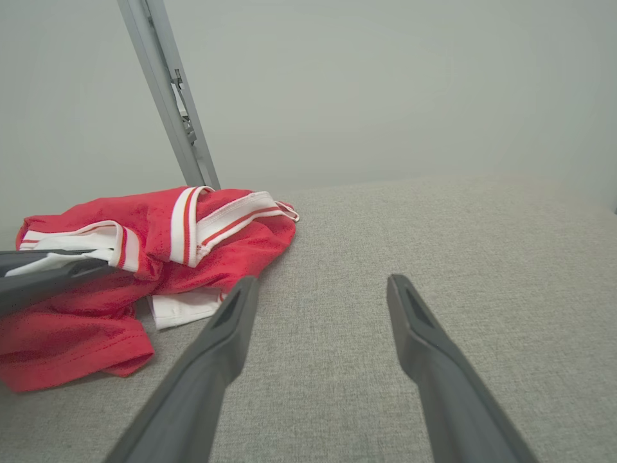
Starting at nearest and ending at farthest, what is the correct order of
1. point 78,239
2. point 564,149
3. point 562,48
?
point 78,239, point 562,48, point 564,149

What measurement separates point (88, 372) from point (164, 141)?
23.65 inches

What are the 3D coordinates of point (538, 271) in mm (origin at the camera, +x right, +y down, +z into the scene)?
(171, 30, 227)

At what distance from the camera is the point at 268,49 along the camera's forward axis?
0.604m

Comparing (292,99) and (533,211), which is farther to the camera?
(292,99)

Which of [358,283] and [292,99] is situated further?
[292,99]

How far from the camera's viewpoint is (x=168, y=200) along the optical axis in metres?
0.229

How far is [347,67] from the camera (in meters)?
0.609

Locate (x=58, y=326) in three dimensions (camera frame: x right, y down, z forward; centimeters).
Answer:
(-14.3, 5.4, 17.8)

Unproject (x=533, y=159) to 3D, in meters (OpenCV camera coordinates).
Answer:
(0.478, -0.153, 0.664)

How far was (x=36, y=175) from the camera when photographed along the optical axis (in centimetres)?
73.4

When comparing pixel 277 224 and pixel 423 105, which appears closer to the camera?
pixel 277 224

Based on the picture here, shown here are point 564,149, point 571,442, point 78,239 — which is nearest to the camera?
point 571,442

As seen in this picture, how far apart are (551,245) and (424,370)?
9.82 inches

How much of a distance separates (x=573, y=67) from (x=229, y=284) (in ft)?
2.413

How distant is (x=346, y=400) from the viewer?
15.9 centimetres

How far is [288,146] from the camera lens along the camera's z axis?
2.273ft

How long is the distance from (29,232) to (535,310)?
0.387 metres

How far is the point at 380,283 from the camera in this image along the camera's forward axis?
0.231 metres

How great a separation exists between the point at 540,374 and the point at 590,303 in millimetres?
76

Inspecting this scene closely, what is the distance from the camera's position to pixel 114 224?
0.215m

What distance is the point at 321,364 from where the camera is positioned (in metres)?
0.178

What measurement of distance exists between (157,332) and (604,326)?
0.939ft
